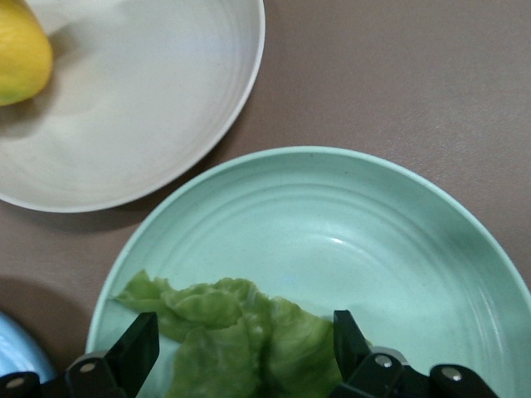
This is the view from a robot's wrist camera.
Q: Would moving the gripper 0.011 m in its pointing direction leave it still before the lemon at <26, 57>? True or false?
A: True
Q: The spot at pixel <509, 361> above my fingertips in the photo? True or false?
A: False
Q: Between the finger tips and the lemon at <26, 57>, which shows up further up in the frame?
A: The lemon at <26, 57>
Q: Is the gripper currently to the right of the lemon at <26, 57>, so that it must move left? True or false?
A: True
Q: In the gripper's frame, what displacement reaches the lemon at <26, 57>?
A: Left: 0.117 m, up: 0.134 m, forward: 0.023 m
